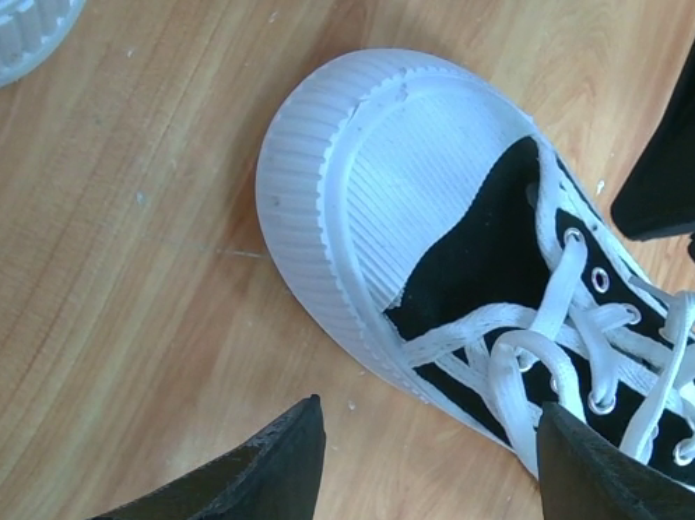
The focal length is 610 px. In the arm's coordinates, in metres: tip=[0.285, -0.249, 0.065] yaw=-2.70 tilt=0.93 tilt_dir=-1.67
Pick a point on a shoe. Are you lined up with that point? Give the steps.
Shoe: at (452, 259)
Going straight down, the gripper lands at: (328, 375)
Error right in the image: about 0.019 m
Error up in the image: about 0.038 m
Image right, in the arm's axes = (cos(yaw), sin(yaw)) = (cos(-2.70), sin(-2.70)) = (-0.904, -0.427)
Image up, in the arm's axes = (-sin(yaw), cos(yaw)) = (0.427, -0.904)
Move = error right * image right + error up * image up = 0.019 * (-0.904, -0.427) + 0.038 * (0.427, -0.904) = (-0.001, -0.042) m
Goal = tip + move = (0.285, -0.249) + (-0.001, -0.042) = (0.284, -0.291) m
Length of the move = sqrt((-0.001)^2 + (-0.042)^2) = 0.042 m
Lined up (within 0.02 m)? 0.042 >= 0.02, so no
